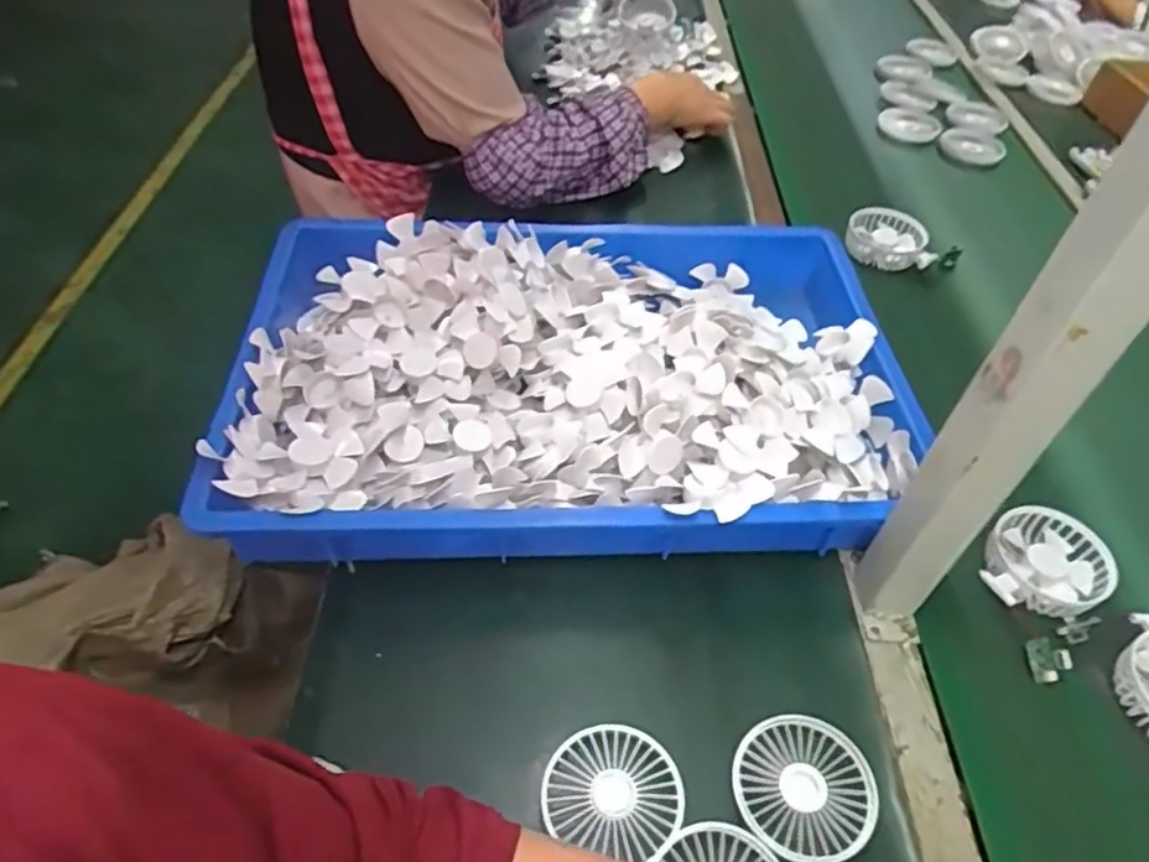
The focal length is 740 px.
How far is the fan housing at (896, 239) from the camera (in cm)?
88.1
